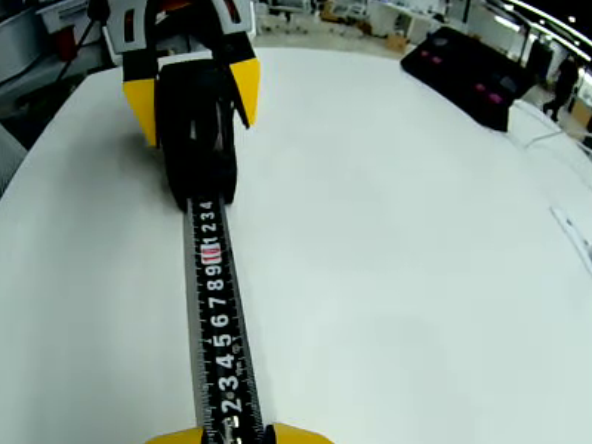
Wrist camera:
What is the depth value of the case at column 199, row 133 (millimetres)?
175 mm
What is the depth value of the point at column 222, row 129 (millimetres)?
179 mm
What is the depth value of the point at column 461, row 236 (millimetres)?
208 mm
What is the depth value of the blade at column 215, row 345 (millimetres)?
127 mm
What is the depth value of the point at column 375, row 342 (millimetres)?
146 mm
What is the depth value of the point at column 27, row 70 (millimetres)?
813 mm
